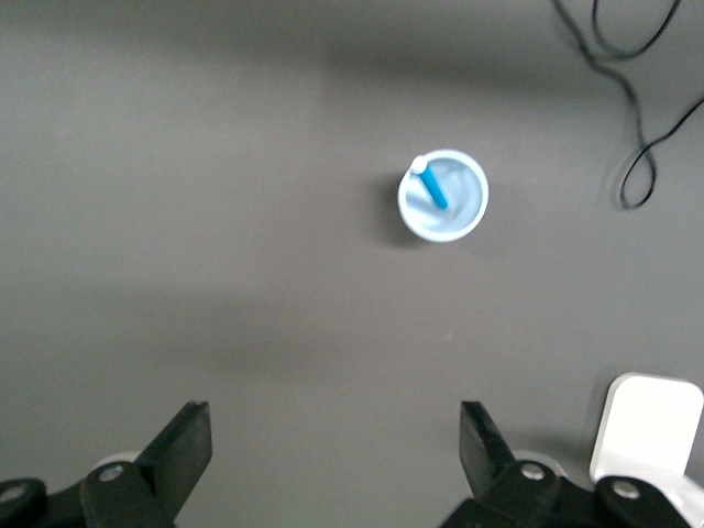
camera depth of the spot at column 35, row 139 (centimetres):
52.2
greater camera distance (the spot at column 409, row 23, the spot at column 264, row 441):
spot at column 264, row 441
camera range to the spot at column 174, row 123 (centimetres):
51.7
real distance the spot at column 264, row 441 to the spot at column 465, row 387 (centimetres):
28.4
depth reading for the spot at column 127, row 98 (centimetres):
51.3
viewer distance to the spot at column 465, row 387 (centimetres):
56.7
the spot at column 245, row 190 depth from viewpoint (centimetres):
52.9
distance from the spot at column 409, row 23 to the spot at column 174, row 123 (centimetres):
30.7
